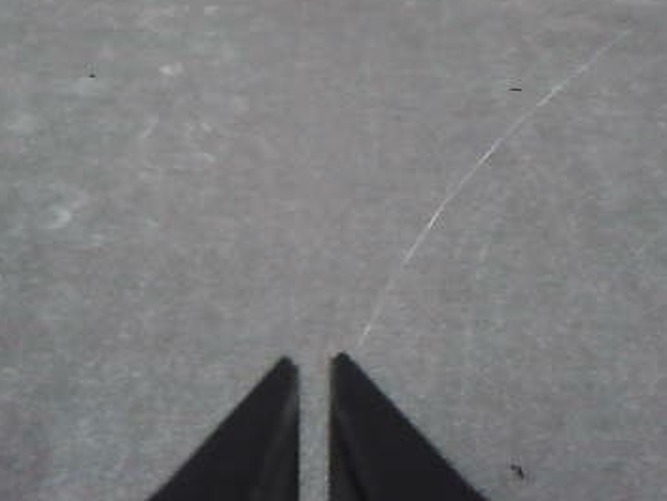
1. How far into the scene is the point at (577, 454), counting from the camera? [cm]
Somewhere near 27.3 cm.
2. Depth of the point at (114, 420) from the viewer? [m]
It's about 0.269 m away.
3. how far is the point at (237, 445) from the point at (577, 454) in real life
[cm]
Close to 20.1 cm.
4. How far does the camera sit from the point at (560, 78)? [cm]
48.5 cm from the camera.
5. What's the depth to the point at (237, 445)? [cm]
The point at (237, 445) sits about 9.6 cm away.
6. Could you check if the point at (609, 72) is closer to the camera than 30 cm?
No.
